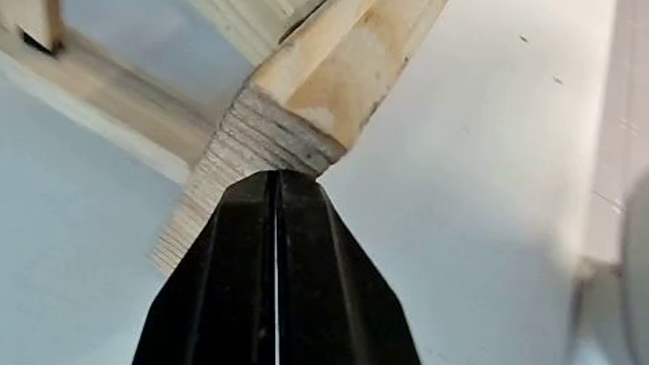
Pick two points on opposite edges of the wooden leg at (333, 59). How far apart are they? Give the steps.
Actual size ≈ 2.6 cm
Endpoints: (302, 27), (377, 104)
Size in pixels = √((377 - 302)² + (104 - 27)²) = 107 px
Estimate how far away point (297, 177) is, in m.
0.088
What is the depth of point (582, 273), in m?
0.235
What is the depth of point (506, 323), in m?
0.208
